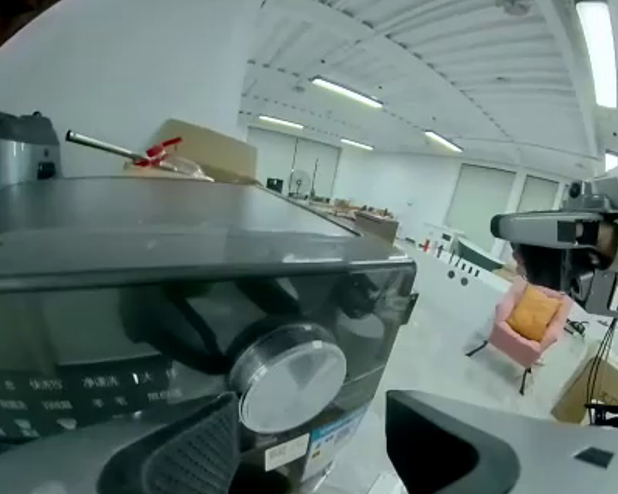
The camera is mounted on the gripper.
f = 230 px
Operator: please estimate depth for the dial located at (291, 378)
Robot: Estimated at 3.9 inches.
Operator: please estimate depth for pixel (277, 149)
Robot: Estimated at 211.0 inches.
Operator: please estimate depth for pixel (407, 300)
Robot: Estimated at 6.6 inches.
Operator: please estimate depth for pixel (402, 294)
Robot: Estimated at 6.3 inches.
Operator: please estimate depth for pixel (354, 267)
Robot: Estimated at 5.1 inches.
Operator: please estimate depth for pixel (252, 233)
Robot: Estimated at 5.7 inches.
